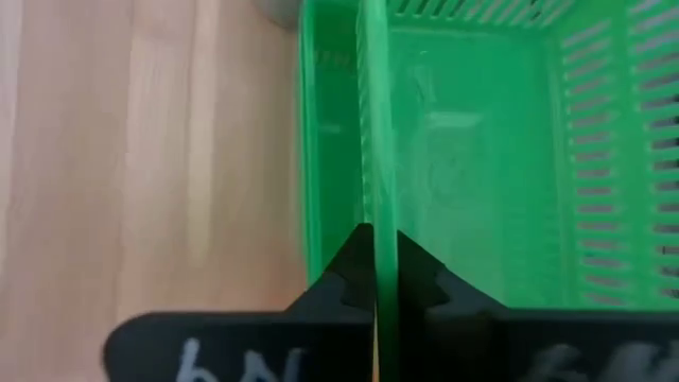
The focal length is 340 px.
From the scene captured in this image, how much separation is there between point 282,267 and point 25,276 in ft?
0.412

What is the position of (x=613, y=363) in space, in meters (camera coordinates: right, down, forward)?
(0.028, 0.017, 0.034)

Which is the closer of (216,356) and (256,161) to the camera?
(216,356)

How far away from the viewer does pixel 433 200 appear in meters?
0.200

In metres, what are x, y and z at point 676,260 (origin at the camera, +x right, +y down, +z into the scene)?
(0.168, 0.034, 0.170)

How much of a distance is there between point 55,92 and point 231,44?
9.5cm

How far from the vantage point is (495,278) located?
8.09 inches

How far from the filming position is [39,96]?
0.171 meters

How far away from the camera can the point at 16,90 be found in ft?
0.552

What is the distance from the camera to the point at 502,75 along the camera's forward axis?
219 mm

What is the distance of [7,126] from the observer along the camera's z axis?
16.6 cm

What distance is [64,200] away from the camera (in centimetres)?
17.2

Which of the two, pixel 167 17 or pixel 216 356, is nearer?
pixel 216 356

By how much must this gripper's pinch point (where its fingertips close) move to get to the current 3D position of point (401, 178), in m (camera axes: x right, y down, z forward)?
(0.024, -0.026, 0.087)

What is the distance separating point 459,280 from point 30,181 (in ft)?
0.670

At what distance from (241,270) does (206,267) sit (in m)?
0.020

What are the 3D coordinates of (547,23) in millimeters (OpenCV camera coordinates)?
(137, -111, 224)

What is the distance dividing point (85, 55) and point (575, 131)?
0.947ft

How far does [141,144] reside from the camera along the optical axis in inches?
7.35

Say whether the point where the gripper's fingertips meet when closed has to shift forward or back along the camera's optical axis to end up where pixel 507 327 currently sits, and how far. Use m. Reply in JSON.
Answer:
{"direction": "back", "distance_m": 0.074}

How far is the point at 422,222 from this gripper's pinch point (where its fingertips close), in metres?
0.095

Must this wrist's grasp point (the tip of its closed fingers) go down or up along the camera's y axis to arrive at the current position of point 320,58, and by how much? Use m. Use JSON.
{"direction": "up", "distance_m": 0.094}

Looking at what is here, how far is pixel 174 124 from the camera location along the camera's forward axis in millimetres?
194

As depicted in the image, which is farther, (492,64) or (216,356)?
(492,64)

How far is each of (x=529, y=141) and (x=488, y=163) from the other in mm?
35
